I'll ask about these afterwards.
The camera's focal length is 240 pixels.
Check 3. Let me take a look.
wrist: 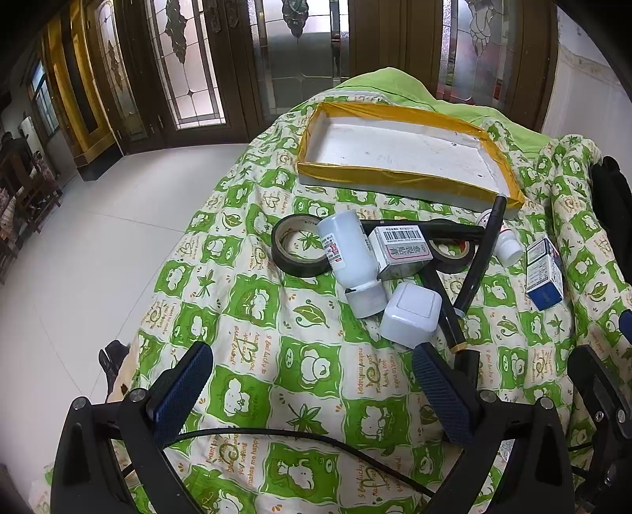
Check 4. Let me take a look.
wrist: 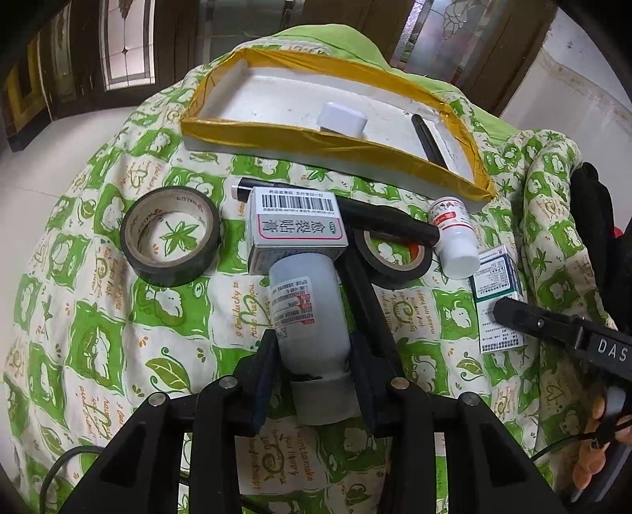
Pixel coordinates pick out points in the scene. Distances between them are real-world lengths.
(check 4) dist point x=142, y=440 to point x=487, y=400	19.4 centimetres
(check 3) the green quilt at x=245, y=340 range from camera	16.9 centimetres
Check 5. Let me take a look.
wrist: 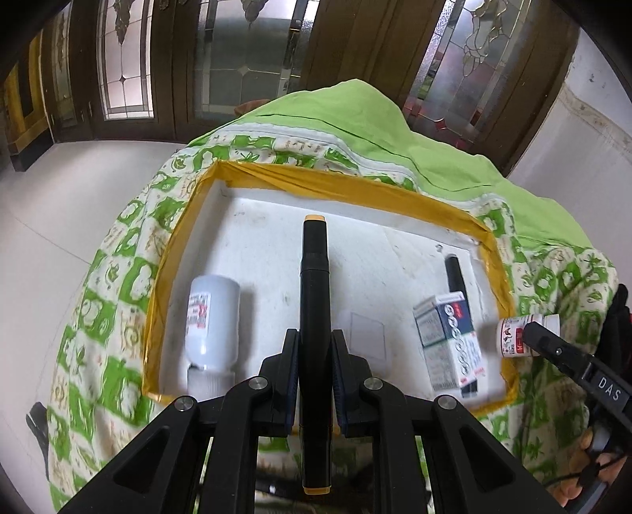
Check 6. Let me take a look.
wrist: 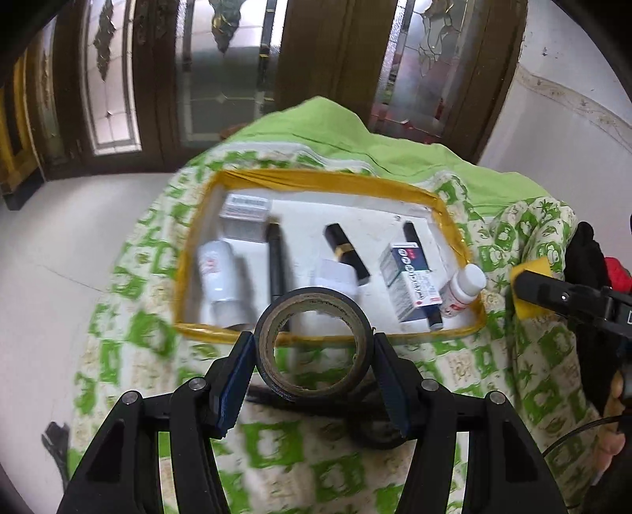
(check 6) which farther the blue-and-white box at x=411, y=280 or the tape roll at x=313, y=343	the blue-and-white box
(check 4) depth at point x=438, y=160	22.0 centimetres
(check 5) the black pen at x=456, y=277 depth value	21.4 centimetres
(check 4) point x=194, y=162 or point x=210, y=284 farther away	point x=194, y=162
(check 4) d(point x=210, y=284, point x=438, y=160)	25.2 centimetres
